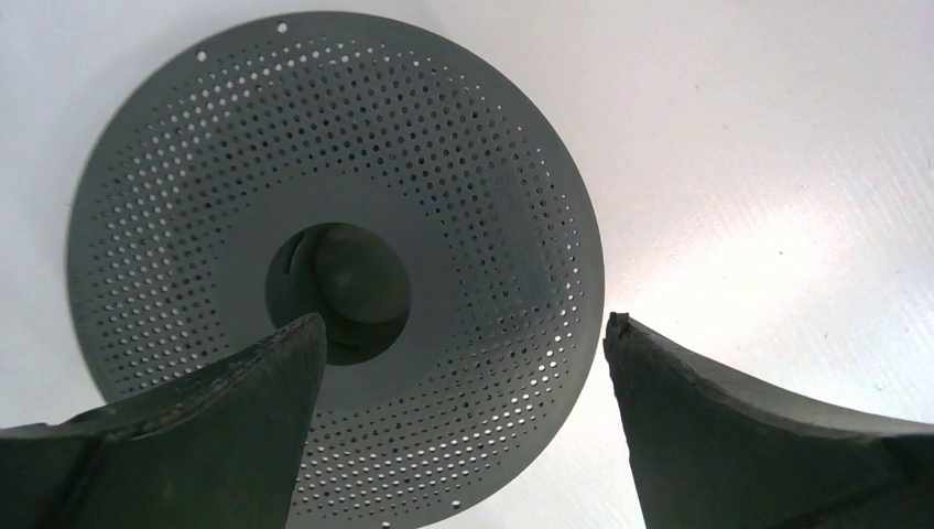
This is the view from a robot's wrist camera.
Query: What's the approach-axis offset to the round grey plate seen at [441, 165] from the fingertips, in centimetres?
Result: 5.5 cm
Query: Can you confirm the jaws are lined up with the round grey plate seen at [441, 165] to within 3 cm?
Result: yes
